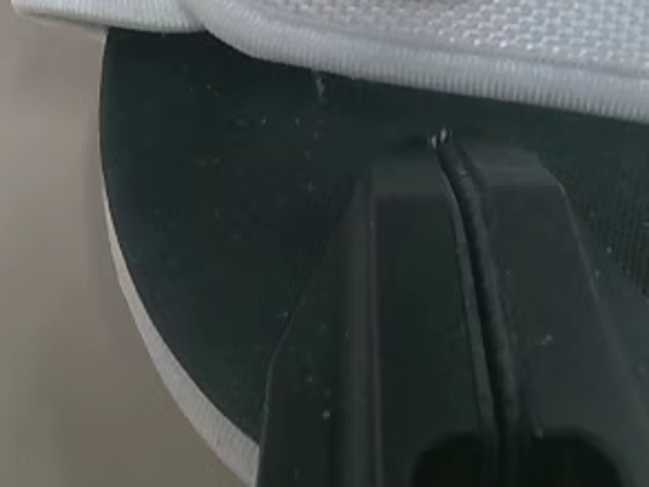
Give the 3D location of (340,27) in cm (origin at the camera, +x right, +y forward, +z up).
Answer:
(0.2, 10.0, 2.5)

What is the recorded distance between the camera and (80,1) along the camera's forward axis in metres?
0.117

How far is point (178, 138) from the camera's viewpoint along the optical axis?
0.374ft

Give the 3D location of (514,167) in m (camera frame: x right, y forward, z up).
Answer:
(0.016, 0.073, 0.006)

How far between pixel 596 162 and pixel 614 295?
39 mm

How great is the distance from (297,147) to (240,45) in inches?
0.57

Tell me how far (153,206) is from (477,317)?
60mm

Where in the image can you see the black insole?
[324, 200]

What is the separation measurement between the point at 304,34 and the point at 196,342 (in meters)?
0.038

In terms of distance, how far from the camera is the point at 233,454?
102 millimetres

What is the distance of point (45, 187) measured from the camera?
141mm

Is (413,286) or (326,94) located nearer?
(413,286)

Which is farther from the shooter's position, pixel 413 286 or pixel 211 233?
pixel 211 233

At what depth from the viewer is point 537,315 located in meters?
0.062

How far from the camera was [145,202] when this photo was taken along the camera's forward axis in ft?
0.369

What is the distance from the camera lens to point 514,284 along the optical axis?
0.064m

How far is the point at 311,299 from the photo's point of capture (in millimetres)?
66
